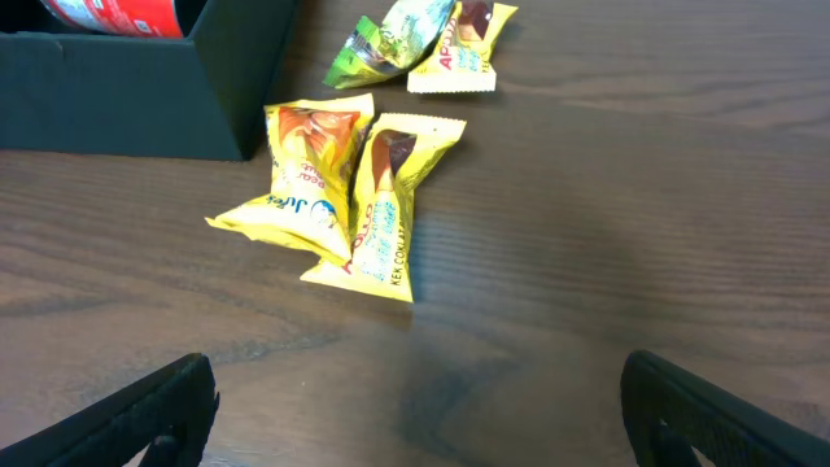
Query: How far is the can at (143,18) from the end effector fingertips in centimeters?
Result: ~21.6 centimeters.
Query: how far left right up down to get on the green packet at (381,51)
Report lengths in centimeters.
Result: Left by 1.9 centimeters / up by 6.5 centimeters.
Query: Would the hand remain short of the green packet at (381,51) following a 30 centimeters forward move along its axis? Answer yes or no.
Result: No.
